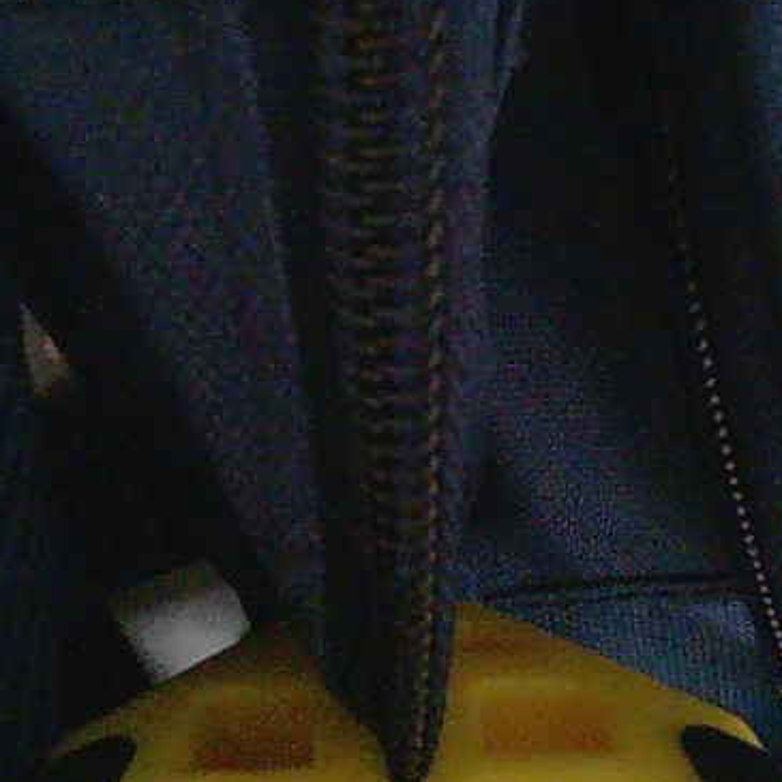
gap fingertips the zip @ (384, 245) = 0.056 metres
